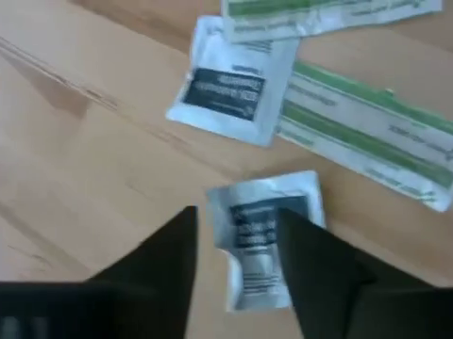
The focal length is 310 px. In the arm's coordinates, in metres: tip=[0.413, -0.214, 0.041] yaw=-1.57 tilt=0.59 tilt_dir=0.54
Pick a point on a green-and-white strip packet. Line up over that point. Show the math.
Green-and-white strip packet: pixel (413, 150)
Spot straight below the gripper: (255, 224)
Error right in the picture ≈ 0.063 m
Error up in the picture ≈ 0.029 m
Picture right, in the arm's axes = (cos(yaw), sin(yaw)) = (cos(-1.57), sin(-1.57)) = (0.001, -1.000)
Picture up, in the arm's axes = (-sin(yaw), cos(yaw)) = (1.000, 0.001)
Move = error right × picture right + error up × picture up = 0.063 × (0.001, -1.000) + 0.029 × (1.000, 0.001) = (0.029, -0.063) m
Target = tip + move = (0.413, -0.214) + (0.029, -0.063) = (0.442, -0.277) m
Length of the move = √(0.029² + (-0.063)²) = 0.069 m
Already lined up (within 0.02 m)? 0.069 ≥ 0.02, so no
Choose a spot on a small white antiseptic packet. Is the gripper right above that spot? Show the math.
Small white antiseptic packet: pixel (228, 100)
Spot straight below the gripper: (255, 224)
Error right in the picture ≈ -0.011 m
Error up in the picture ≈ 0.056 m
Picture right, in the arm's axes = (cos(yaw), sin(yaw)) = (cos(-1.57), sin(-1.57)) = (0.001, -1.000)
Picture up, in the arm's axes = (-sin(yaw), cos(yaw)) = (1.000, 0.001)
Move = error right × picture right + error up × picture up = -0.011 × (0.001, -1.000) + 0.056 × (1.000, 0.001) = (0.056, 0.011) m
Target = tip + move = (0.413, -0.214) + (0.056, 0.011) = (0.469, -0.203) m
Length of the move = √(0.056² + 0.011²) = 0.057 m
Lined up (within 0.02 m)? 0.057 ≥ 0.02, so no
